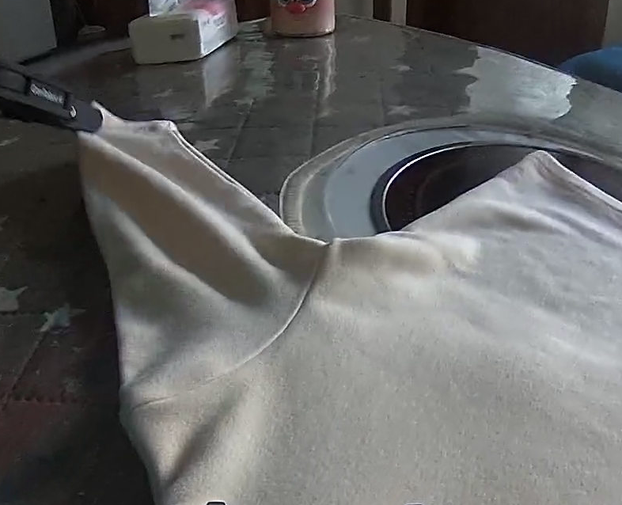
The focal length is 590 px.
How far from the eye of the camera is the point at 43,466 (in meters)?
0.185

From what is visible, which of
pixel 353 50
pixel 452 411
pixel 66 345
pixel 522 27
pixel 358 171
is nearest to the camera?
pixel 452 411

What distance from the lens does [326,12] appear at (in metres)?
0.711

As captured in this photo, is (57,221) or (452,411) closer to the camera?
(452,411)

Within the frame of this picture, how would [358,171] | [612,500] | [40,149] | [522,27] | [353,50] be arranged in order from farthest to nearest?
[522,27], [353,50], [40,149], [358,171], [612,500]

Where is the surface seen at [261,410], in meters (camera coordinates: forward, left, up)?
(0.199, 0.017, -0.055)

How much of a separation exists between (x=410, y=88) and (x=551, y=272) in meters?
0.298

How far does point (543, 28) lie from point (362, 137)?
2.099 meters

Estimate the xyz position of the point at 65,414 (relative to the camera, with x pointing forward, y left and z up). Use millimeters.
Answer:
(206, 95, -59)

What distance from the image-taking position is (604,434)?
0.619 ft

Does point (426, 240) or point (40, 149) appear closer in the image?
point (426, 240)

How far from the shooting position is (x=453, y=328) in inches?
9.54

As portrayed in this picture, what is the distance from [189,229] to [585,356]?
19.4cm

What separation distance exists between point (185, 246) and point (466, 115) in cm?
29.3

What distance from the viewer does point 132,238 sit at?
0.291 m

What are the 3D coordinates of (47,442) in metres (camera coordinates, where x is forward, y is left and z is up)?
(0.194, 0.099, -0.067)

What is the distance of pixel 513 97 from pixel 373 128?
173 mm

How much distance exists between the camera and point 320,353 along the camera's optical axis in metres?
0.224

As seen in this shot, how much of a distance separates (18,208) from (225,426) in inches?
9.81

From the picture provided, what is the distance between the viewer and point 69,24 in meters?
4.042

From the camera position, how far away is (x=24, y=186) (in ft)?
1.254

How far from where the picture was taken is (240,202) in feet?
1.023

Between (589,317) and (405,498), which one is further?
(589,317)
